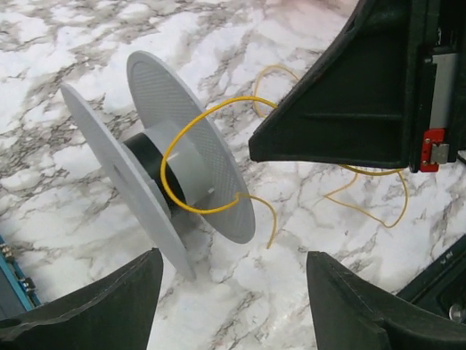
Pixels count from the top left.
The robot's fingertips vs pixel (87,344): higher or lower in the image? Higher.
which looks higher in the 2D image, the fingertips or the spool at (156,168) The spool at (156,168).
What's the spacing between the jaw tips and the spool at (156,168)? Approximately 16.5 centimetres.
